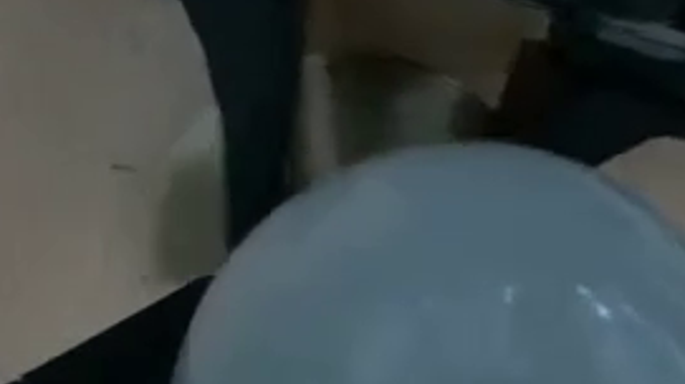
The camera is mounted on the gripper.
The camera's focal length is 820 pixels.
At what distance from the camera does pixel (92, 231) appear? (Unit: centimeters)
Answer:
roughly 21.5 cm
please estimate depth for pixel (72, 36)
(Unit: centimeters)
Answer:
roughly 21.0 cm
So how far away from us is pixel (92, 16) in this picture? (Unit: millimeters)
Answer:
roughly 210 mm
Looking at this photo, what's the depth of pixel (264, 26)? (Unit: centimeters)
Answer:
roughly 15.0 cm
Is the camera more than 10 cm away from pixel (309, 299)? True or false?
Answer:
false
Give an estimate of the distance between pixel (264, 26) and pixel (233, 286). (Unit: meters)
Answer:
roughly 0.079 m
